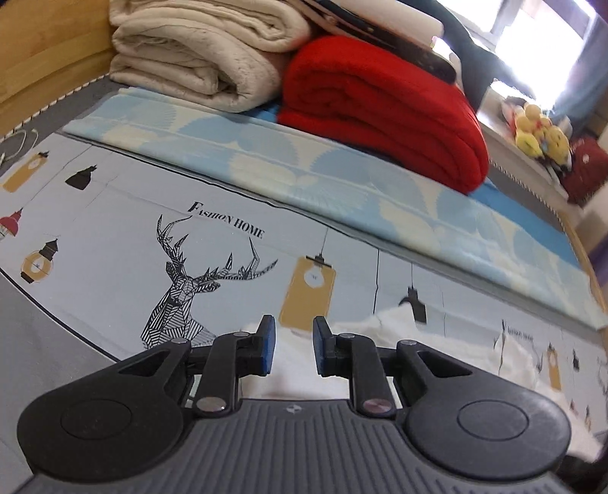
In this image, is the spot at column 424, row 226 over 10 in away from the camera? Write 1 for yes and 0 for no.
1

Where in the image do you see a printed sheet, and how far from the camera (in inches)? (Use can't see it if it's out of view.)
column 114, row 247, 13.3 in

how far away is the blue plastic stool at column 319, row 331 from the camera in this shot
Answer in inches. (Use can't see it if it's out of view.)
can't see it

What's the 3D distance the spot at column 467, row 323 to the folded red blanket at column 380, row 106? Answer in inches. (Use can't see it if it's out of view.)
18.8

